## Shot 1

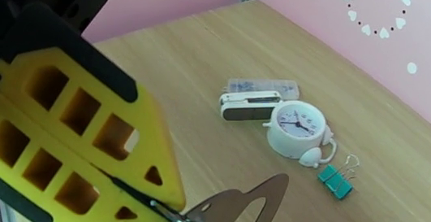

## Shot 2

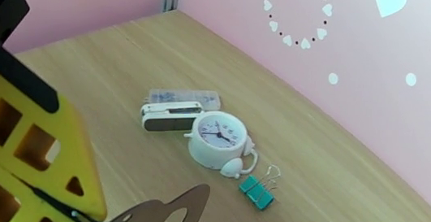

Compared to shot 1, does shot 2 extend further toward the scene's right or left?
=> right
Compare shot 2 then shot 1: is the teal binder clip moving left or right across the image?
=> right
